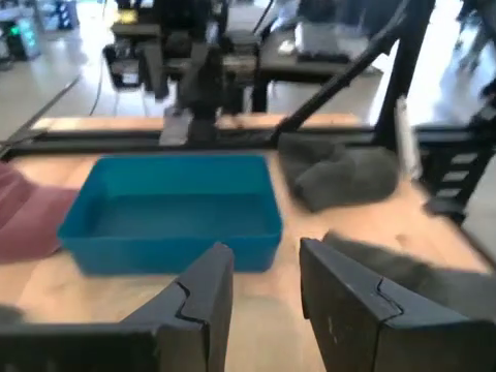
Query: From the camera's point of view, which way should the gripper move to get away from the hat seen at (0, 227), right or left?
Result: Right
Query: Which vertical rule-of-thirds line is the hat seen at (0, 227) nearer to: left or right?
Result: Left
